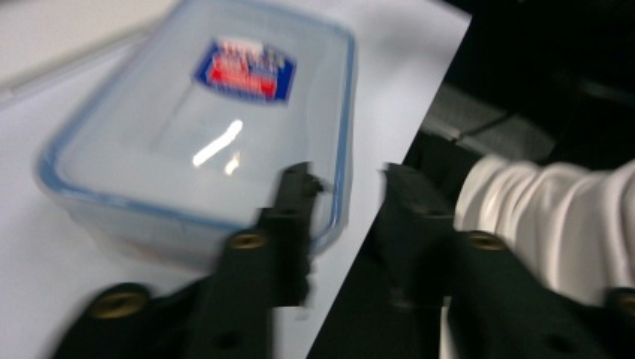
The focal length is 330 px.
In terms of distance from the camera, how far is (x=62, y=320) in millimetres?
149

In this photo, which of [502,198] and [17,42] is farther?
[502,198]

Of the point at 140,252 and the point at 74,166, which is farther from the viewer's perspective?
the point at 140,252

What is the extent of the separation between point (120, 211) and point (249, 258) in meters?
0.084

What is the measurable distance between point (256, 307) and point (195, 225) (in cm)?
8.0

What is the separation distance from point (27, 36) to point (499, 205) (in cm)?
39.4

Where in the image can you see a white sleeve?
(539, 217)

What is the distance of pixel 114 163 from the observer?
132 millimetres

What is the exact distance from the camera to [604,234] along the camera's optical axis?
0.237 m

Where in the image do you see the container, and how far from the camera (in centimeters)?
(202, 127), 15.4 centimeters

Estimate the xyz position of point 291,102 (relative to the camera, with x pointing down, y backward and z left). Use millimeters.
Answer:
(-42, -177, 14)

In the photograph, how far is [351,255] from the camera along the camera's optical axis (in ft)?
0.675

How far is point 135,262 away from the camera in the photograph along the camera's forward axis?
0.563 feet

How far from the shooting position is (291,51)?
0.203 metres

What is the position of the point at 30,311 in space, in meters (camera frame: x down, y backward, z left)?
(0.061, -0.148, 0.132)

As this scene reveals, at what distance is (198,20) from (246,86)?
6.4cm

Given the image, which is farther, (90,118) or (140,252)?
(140,252)

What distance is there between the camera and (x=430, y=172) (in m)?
0.331

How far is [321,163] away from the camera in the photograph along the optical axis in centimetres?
15.7
